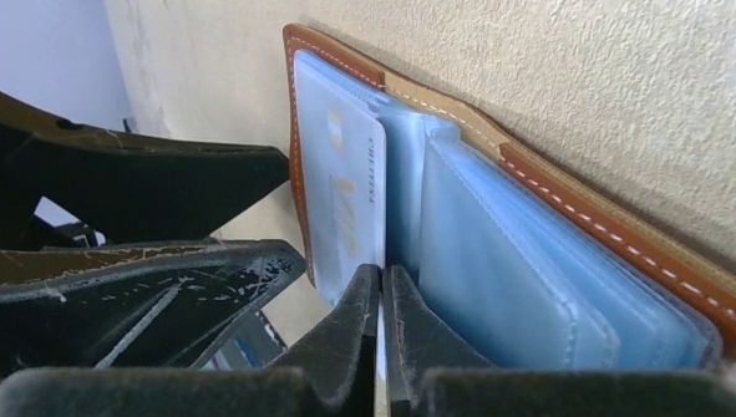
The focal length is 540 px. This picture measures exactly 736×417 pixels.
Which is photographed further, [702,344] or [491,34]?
[491,34]

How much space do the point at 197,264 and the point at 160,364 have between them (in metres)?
0.041

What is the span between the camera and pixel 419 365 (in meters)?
0.079

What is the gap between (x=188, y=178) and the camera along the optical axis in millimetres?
205

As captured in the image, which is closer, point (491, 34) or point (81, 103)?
point (491, 34)

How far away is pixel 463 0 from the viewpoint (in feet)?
0.345

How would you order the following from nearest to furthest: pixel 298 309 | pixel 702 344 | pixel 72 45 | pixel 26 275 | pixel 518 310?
1. pixel 702 344
2. pixel 518 310
3. pixel 26 275
4. pixel 298 309
5. pixel 72 45

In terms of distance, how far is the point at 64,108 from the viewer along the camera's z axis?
671 millimetres

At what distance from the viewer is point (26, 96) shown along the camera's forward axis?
2.124ft

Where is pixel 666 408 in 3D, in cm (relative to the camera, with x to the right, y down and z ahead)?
(1.8, 1.2, 3.1)

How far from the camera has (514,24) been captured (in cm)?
9.5

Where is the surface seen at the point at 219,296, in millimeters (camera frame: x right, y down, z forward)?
(-44, 26, 162)

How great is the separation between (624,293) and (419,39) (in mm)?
72

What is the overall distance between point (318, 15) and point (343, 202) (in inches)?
2.20

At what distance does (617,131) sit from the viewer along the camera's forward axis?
0.272 feet

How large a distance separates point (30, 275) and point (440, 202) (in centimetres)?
10.7

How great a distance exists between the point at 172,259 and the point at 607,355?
11.6cm

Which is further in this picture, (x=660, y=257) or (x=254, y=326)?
(x=254, y=326)

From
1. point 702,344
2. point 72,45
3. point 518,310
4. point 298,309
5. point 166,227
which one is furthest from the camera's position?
point 72,45

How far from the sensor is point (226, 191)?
0.689ft

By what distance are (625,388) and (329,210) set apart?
0.459 feet

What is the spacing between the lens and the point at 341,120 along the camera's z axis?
0.144 m

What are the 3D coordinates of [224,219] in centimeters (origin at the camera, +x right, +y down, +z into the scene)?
(-5.7, 0.5, 21.8)
